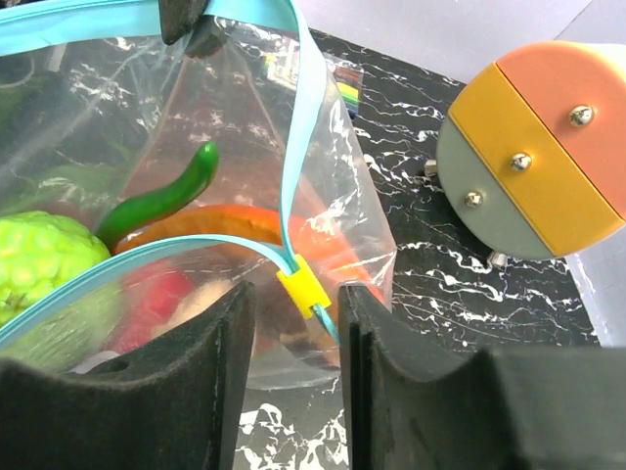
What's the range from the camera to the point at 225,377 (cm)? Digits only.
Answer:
8.8
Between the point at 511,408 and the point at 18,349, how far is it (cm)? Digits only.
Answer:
14.5
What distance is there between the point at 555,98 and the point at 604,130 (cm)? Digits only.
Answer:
5.8
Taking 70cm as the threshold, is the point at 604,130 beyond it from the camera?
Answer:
No
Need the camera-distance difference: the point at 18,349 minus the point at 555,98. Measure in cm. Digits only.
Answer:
-30.4
